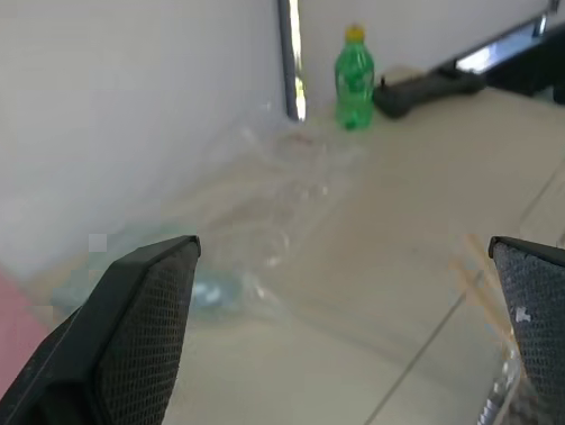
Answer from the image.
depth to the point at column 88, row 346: 6.2 centimeters
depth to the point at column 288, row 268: 48.2 centimeters
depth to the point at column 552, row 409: 7.5 centimeters
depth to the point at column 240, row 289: 45.4 centimeters
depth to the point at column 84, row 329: 6.5 centimeters
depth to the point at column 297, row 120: 106.2 centimeters
